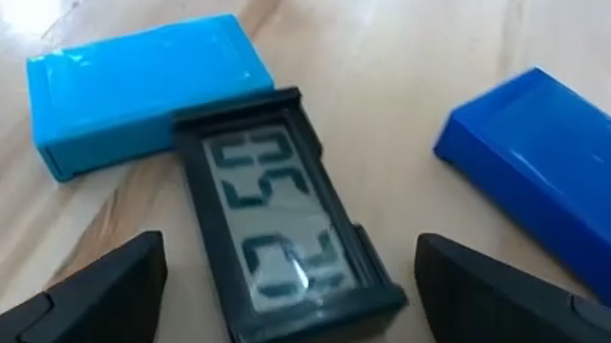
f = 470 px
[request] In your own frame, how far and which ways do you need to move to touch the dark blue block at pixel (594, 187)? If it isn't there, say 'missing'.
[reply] Right by 0.068 m, up by 0.018 m, back by 0.001 m.
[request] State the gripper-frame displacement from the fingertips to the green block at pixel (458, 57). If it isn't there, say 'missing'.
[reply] missing
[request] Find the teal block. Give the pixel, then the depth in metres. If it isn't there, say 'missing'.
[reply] (144, 89), 0.121 m
